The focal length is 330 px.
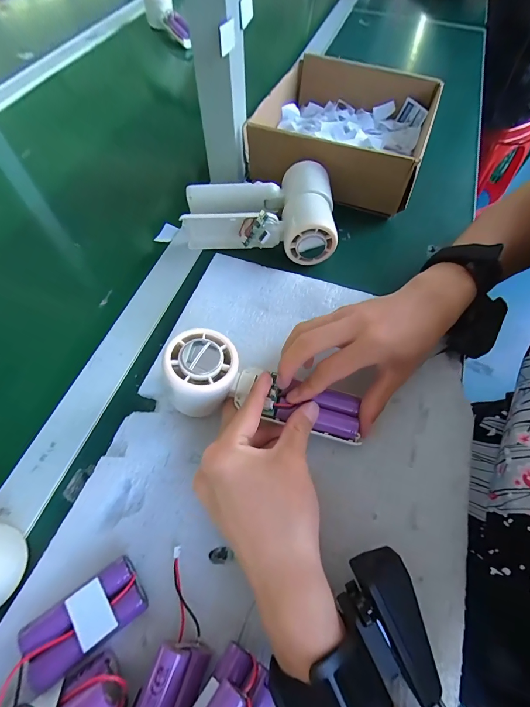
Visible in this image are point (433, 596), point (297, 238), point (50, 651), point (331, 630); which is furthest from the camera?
point (297, 238)

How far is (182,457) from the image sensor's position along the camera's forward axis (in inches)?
10.43

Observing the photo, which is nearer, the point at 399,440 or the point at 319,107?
the point at 399,440

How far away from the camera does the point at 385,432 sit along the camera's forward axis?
0.895 feet

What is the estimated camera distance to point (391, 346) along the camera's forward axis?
0.768 ft

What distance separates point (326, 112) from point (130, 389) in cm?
47.0

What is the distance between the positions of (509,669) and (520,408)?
0.659ft

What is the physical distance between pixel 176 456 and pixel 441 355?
0.255 m

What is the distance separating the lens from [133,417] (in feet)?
0.915

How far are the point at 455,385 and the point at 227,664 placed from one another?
10.46 inches

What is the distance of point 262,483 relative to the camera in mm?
196

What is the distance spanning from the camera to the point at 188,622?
211mm

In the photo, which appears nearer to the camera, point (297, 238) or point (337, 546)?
point (337, 546)

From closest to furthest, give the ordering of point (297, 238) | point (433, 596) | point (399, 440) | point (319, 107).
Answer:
1. point (433, 596)
2. point (399, 440)
3. point (297, 238)
4. point (319, 107)

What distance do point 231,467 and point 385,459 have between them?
0.137 metres

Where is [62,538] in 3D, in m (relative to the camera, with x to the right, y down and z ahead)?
(-0.145, 0.132, 0.235)

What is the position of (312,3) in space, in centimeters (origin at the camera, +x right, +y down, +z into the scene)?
(27.5, -201.7, 190.1)

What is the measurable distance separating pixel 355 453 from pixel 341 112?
0.475m

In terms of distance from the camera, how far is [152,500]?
250 millimetres

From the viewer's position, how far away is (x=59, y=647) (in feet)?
0.633

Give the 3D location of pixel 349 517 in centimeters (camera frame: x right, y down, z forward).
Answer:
(6.4, 12.4, 25.0)

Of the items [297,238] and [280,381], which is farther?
[297,238]

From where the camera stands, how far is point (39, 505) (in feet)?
0.839
